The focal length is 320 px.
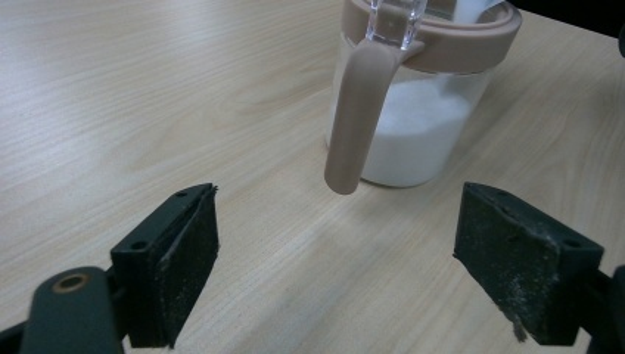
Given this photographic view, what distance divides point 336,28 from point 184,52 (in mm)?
164

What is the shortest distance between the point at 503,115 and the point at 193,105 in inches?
9.57

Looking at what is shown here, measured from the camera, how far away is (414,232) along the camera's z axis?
0.172 metres

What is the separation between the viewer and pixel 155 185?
0.179 m

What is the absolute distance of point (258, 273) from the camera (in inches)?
5.85

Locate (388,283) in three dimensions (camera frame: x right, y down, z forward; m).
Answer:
(0.036, 0.050, 0.150)

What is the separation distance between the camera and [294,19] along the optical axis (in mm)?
356

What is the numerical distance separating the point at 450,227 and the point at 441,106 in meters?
0.067

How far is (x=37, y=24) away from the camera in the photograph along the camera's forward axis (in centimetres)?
29.8

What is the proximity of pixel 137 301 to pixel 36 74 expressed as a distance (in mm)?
270

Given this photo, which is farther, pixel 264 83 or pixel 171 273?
pixel 264 83

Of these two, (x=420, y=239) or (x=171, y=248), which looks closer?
(x=171, y=248)

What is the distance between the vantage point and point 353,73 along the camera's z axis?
0.389ft

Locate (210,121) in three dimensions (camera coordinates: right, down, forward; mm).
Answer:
(-71, -38, 221)

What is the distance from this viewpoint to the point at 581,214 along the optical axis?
191mm

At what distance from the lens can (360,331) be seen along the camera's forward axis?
0.135m

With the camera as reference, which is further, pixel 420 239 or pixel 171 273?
pixel 420 239
